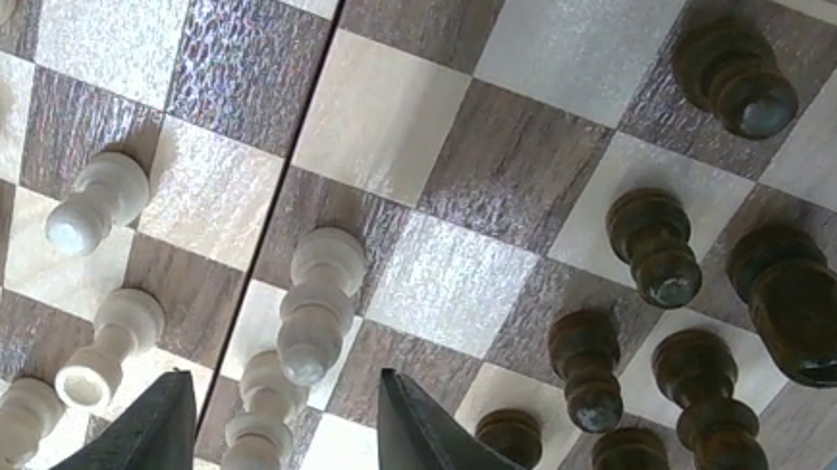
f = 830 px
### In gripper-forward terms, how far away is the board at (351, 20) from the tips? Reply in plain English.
Counting only the direction the gripper points, the board at (351, 20) is ahead of the jaw tips by 0.061 meters.

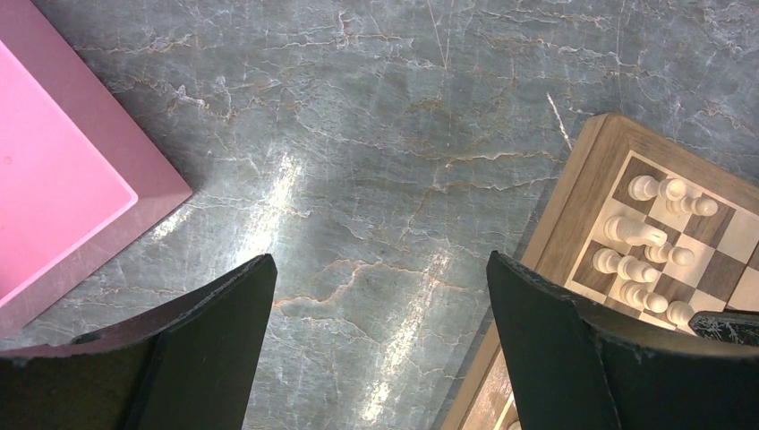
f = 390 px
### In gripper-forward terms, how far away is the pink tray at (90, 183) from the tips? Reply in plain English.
Counting only the direction the gripper points, the pink tray at (90, 183) is ahead of the jaw tips by 0.089 meters.

